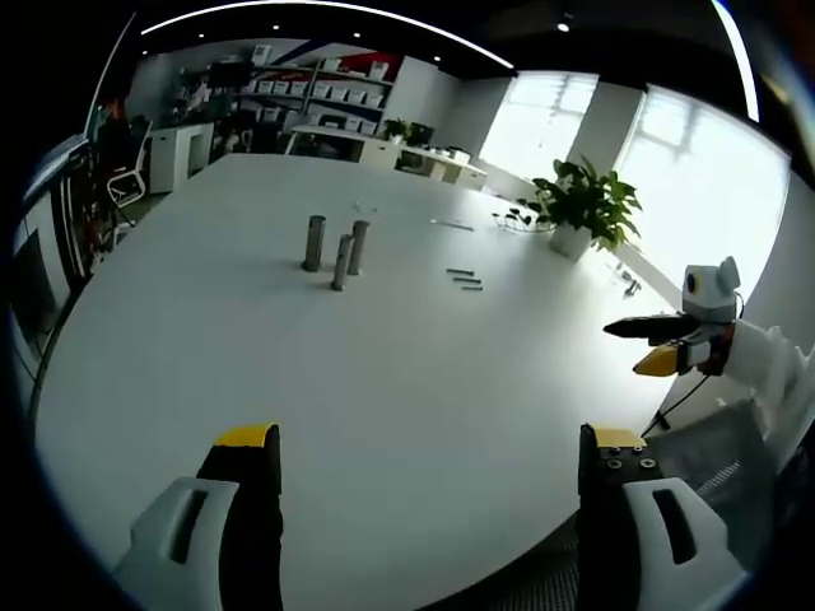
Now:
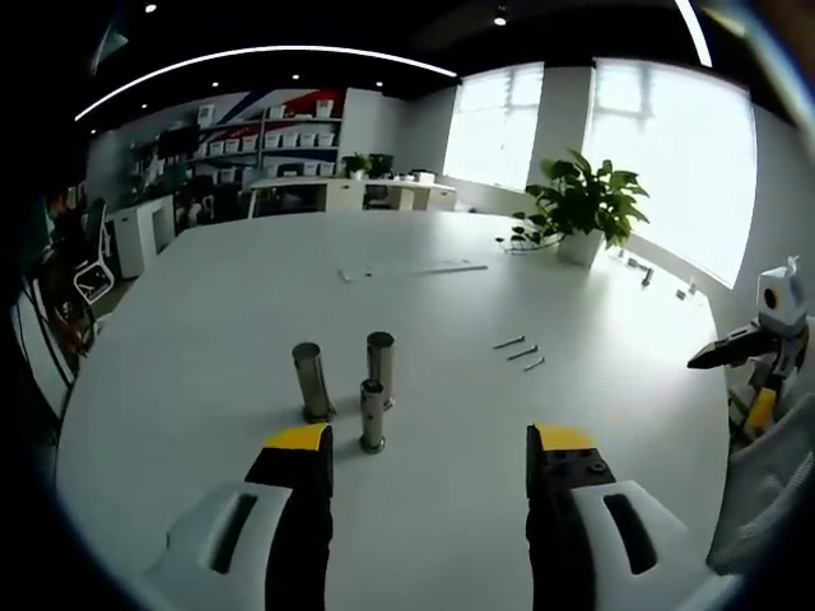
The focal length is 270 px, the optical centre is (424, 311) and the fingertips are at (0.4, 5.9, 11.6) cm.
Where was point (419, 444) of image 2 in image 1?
[366, 295]
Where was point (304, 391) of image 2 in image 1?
[308, 244]
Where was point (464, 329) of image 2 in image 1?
[431, 256]
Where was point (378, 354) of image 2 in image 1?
[358, 231]
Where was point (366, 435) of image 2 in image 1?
[334, 281]
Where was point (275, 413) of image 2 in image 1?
[280, 262]
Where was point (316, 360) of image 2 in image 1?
[321, 225]
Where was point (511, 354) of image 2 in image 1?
[457, 276]
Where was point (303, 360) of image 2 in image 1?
[315, 222]
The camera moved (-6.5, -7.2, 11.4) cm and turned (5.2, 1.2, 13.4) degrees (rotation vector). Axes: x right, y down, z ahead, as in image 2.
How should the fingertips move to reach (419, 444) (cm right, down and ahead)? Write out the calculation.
Same point in image 1: (366, 295)
Lens distortion: too large to triangulate
Depth by eye ≈ 18.1 cm
Right of the camera ≈ -0.3 cm
Down from the camera ≈ 9.8 cm
From the fingertips = (right, down, depth) − fingertips = (-0.3, 9.8, 18.1) − (0.4, 5.9, 11.6) = (-0.7, 3.9, 6.5) cm
Between the fingers? no
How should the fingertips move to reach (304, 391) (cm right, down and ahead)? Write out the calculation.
Same point in image 1: (308, 244)
Lens distortion: too large to triangulate
Depth by eye ≈ 16.7 cm
Right of the camera ≈ -8.2 cm
Down from the camera ≈ 5.5 cm
From the fingertips = (right, down, depth) − fingertips = (-8.2, 5.5, 16.7) − (0.4, 5.9, 11.6) = (-8.6, -0.4, 5.1) cm
Between the fingers? no
